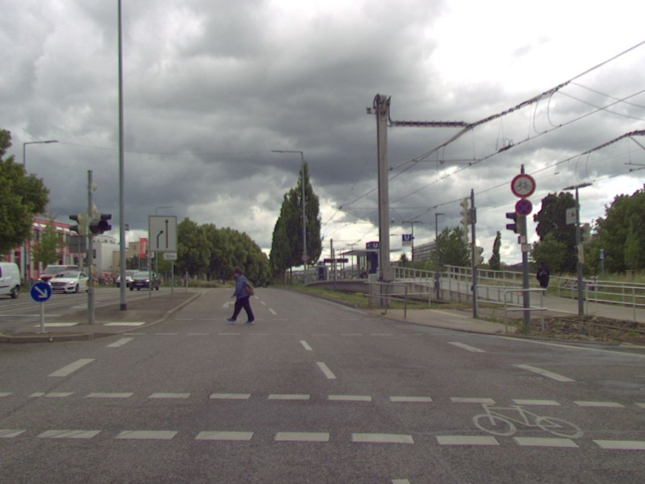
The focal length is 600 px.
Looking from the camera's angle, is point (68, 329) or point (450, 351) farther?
point (68, 329)

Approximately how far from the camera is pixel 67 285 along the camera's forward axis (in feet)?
125

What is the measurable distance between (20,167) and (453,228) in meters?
49.1

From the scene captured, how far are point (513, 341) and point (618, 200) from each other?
44.6 m

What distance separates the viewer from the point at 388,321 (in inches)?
693

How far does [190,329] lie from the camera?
1521 centimetres

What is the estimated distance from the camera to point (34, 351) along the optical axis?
421 inches

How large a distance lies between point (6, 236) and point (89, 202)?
88.6 feet

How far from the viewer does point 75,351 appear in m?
12.0

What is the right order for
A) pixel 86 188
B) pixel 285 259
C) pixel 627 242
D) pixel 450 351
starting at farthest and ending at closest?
pixel 285 259 → pixel 627 242 → pixel 86 188 → pixel 450 351

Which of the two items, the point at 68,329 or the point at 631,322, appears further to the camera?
the point at 631,322

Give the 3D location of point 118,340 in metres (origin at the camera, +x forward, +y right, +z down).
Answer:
(12.45, -4.19, 1.97)

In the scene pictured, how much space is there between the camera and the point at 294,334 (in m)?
13.8

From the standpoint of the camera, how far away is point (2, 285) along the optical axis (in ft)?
95.8

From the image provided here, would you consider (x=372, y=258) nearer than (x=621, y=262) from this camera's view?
No

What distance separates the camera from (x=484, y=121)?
74.1 feet

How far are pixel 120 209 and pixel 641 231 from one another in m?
45.9

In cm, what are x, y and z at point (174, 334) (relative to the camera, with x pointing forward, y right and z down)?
(1373, -335, 206)

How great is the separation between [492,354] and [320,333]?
452 cm

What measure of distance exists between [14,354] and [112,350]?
5.17ft

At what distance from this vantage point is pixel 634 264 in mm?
45536

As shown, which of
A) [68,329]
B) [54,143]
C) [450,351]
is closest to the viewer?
[450,351]

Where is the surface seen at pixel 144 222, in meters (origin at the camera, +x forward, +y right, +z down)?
(26.85, -7.88, -0.84)
